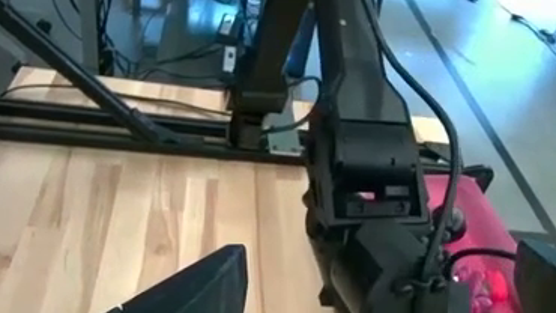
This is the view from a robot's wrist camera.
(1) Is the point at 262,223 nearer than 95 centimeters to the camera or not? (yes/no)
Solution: Yes.
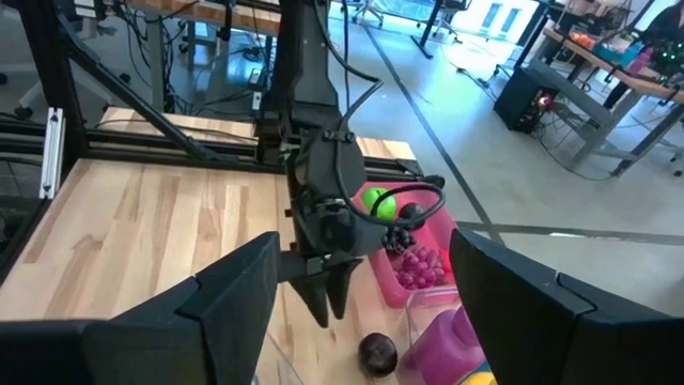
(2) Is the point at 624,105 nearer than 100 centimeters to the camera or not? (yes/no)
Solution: No.
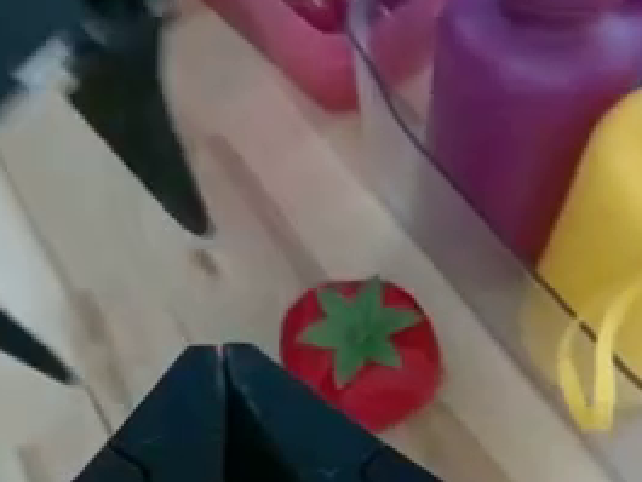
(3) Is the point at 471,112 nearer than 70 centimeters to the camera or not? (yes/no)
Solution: Yes.
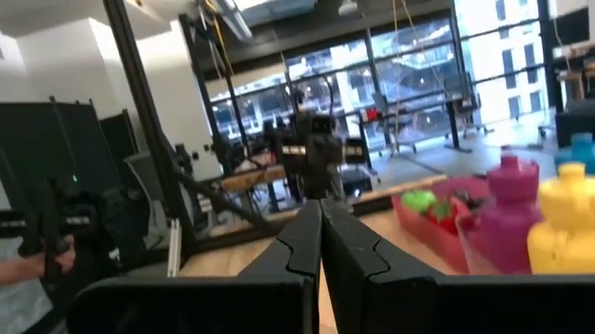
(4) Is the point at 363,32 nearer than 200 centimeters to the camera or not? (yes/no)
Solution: No.
